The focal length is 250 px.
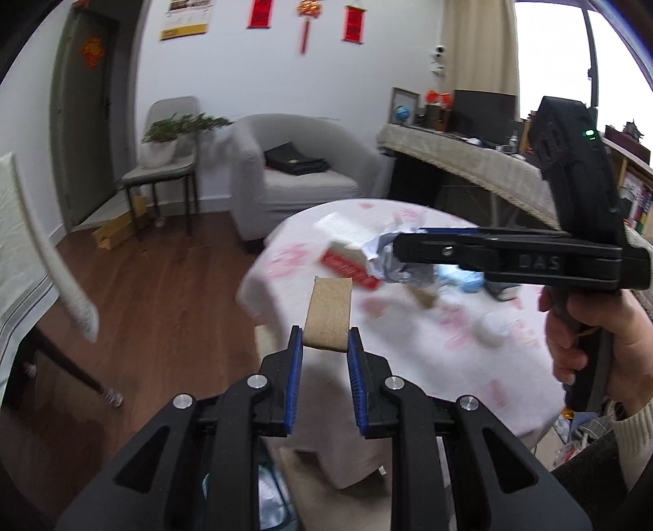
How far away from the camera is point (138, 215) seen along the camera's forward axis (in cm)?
126.4

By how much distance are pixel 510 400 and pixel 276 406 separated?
0.204 meters

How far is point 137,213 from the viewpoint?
126.3 cm

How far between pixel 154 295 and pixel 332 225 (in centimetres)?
98.2

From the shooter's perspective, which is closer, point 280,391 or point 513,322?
point 280,391

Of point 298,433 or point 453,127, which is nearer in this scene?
point 298,433

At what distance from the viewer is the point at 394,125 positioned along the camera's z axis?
147.4 cm

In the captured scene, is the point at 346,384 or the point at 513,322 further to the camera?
the point at 513,322

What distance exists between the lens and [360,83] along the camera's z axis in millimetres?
1364

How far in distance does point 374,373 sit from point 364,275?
0.180 metres

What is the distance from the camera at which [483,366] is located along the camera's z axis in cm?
18.1

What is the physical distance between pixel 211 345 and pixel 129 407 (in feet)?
1.196

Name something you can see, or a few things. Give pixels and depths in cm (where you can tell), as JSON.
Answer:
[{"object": "flattened brown cardboard tape ring", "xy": [329, 313]}, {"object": "round pink-patterned table", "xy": [469, 368], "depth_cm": 18.0}]

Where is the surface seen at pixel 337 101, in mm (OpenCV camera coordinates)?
(91, -1140, 1414)

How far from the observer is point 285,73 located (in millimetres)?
1210

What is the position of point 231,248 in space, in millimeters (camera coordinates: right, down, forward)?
(-486, -119, 1252)

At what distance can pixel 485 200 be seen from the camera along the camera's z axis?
131.6 centimetres

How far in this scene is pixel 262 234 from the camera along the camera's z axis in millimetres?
1149
